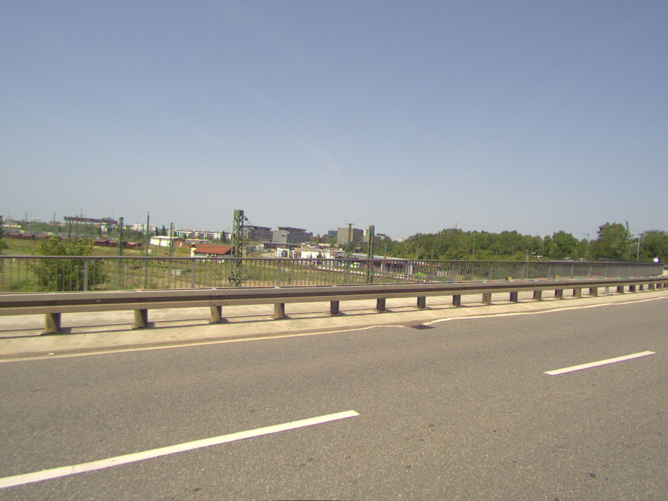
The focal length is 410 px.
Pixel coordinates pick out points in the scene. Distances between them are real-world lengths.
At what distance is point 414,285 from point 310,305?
105 inches

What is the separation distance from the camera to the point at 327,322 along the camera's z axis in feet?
26.8

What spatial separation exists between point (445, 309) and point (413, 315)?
1.15 metres

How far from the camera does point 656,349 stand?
268 inches

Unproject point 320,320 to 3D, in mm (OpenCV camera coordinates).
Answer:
(-294, 1359, 8243)

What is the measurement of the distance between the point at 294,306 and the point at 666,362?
6400 mm

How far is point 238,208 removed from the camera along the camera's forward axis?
21.2 m

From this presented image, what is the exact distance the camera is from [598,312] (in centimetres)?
1120

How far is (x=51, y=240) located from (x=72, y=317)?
16.5 meters

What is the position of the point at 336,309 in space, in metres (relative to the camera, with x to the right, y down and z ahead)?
(0.05, 1.26, 9.22)

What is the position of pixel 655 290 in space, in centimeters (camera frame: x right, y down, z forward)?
(1340, 162, 1797)

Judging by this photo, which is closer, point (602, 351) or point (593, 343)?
point (602, 351)

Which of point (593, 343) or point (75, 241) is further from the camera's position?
point (75, 241)

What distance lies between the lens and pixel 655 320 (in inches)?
393

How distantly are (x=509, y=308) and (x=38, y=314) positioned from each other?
35.4 ft

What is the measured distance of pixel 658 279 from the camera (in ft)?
72.6

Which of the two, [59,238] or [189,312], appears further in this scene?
[59,238]

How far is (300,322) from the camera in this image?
26.0ft

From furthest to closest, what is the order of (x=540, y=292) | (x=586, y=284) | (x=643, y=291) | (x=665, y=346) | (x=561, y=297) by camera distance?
(x=643, y=291)
(x=586, y=284)
(x=540, y=292)
(x=561, y=297)
(x=665, y=346)

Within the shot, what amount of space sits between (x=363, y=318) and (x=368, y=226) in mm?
28271

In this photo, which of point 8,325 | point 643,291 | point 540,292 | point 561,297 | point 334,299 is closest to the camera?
point 8,325

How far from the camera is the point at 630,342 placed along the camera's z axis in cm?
746

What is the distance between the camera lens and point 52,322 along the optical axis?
6343mm
